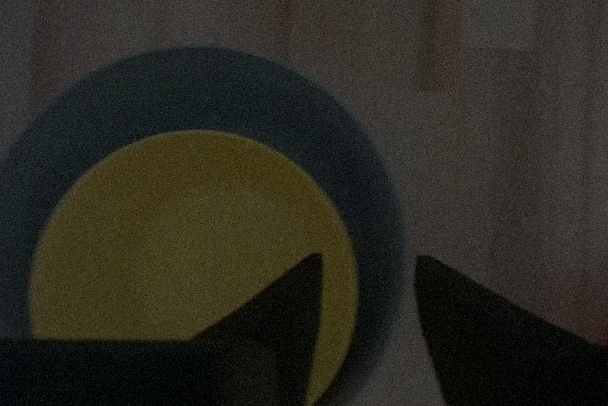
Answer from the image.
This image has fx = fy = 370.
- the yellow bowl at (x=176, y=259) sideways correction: Left by 86 millimeters.
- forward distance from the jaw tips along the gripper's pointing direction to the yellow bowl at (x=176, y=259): 52 millimeters.
